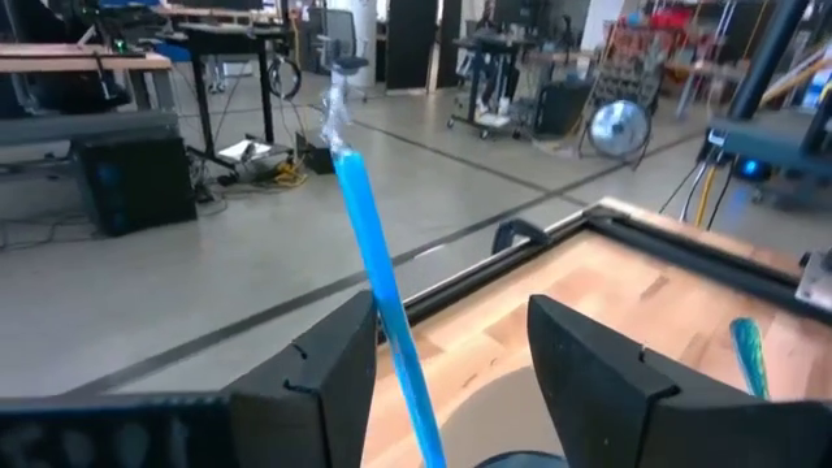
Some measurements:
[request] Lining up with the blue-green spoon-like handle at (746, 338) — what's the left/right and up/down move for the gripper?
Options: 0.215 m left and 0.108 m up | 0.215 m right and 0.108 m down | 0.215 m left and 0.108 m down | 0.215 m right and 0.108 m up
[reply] 0.215 m right and 0.108 m down
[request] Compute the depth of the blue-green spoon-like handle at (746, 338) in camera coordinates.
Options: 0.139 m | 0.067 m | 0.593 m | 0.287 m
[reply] 0.287 m
